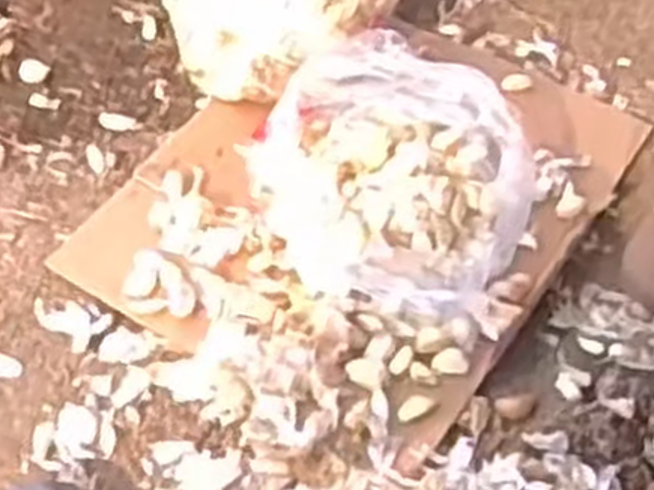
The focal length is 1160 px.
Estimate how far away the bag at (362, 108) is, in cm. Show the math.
Opposite edges: (248, 168), (534, 168)
Physical span ≈ 26.1 cm
Span in pixels = 534 - 248 = 286 px
Distance = focal length × physical span / span in pixels = 1160 × 26.1 / 286 = 105.9 cm
